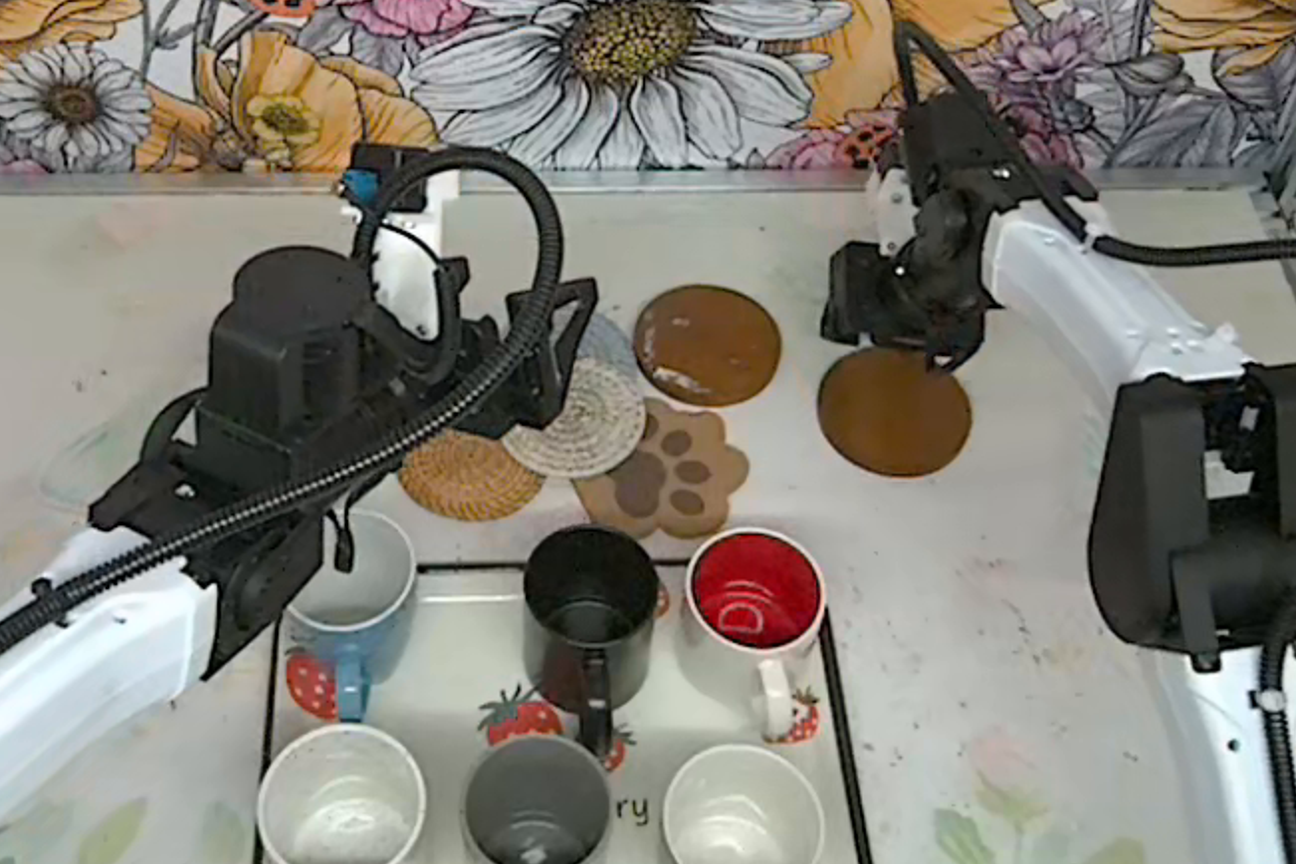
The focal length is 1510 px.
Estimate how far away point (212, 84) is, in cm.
121.9
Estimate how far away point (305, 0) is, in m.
1.157
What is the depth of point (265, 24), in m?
1.172
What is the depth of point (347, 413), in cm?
65.9
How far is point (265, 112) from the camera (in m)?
1.242
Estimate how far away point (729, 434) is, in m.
1.090
